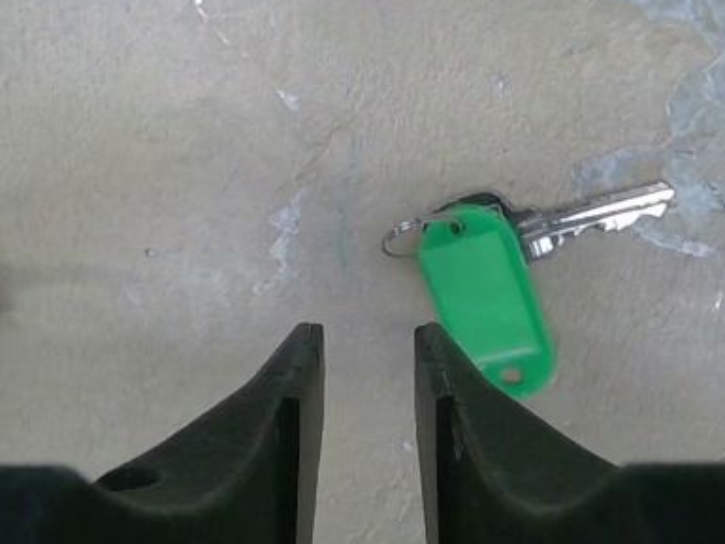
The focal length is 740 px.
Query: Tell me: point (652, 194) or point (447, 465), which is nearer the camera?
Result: Should be point (447, 465).
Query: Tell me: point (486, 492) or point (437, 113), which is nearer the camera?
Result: Should be point (486, 492).
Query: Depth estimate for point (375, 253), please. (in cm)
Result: Roughly 17.1 centimeters from the viewpoint.
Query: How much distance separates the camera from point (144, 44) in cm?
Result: About 16.4 centimeters from the camera.
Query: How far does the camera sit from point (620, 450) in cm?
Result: Approximately 17.8 centimeters.
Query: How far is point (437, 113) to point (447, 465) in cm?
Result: It's about 8.8 centimeters.
